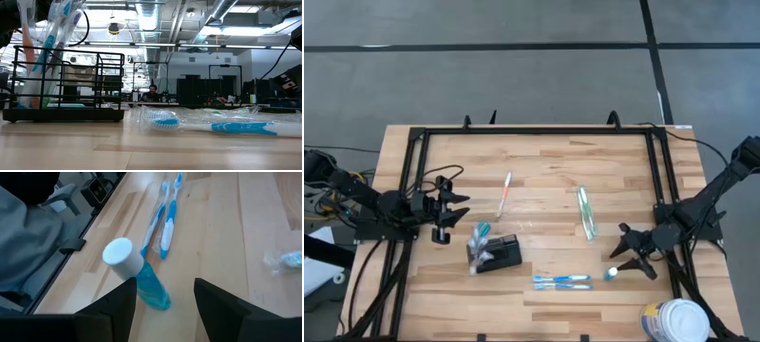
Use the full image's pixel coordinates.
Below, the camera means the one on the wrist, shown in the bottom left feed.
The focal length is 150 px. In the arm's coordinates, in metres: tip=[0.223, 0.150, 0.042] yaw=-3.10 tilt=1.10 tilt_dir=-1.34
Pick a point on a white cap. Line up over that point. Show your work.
White cap: pixel (124, 259)
Spot straight below the gripper: (182, 312)
Error right in the image ≈ -0.017 m
Error up in the image ≈ 0.004 m
Image right, in the arm's axes = (cos(yaw), sin(yaw)) = (cos(-3.10), sin(-3.10)) = (-0.999, -0.042)
Image up, in the arm's axes = (-sin(yaw), cos(yaw)) = (0.042, -0.999)
Move = error right * image right + error up * image up = -0.017 * (-0.999, -0.042) + 0.004 * (0.042, -0.999) = (0.017, -0.003) m
Goal = tip + move = (0.223, 0.150) + (0.017, -0.003) = (0.240, 0.147) m
Length of the move = sqrt(0.017^2 + (-0.003)^2) = 0.017 m
Already lined up (within 0.02 m)? 0.017 < 0.02, so yes
